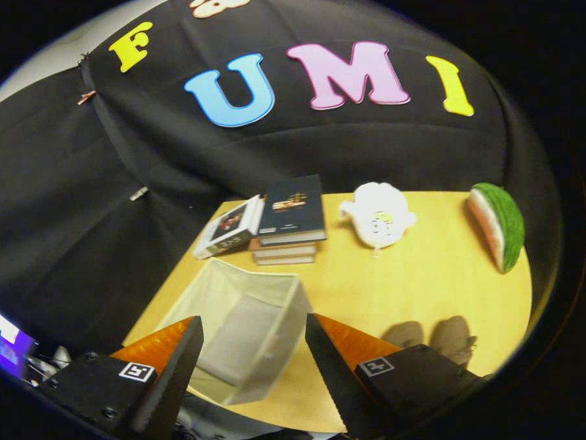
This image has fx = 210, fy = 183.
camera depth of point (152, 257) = 0.879m
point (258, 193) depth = 0.890m
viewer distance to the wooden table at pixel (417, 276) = 0.414m
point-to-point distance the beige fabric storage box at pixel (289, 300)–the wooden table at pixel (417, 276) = 0.329m
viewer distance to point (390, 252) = 0.495m
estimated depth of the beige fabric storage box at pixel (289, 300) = 0.275m
